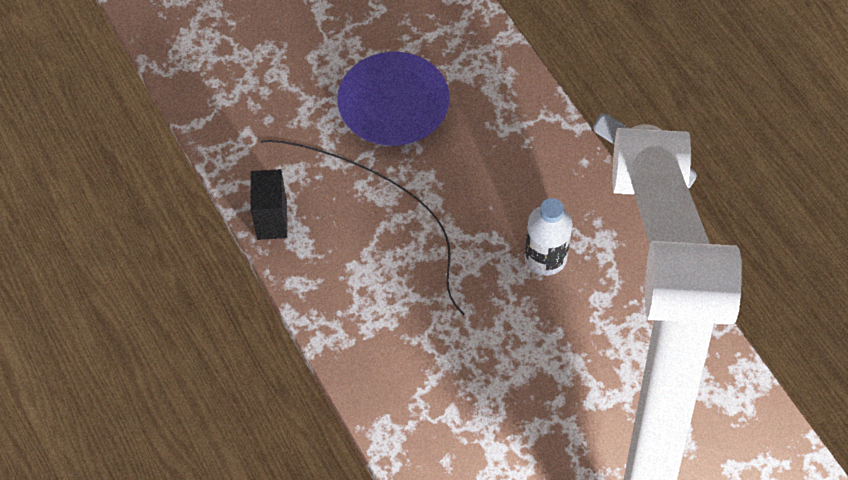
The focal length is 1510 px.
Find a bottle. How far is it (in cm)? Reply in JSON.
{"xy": [548, 238], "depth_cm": 197.7}
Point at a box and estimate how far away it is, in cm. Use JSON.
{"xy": [268, 204], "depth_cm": 202.5}
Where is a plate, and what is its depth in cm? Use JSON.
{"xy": [393, 98], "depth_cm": 219.8}
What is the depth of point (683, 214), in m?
1.467
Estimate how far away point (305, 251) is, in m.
2.085
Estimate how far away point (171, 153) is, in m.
3.142
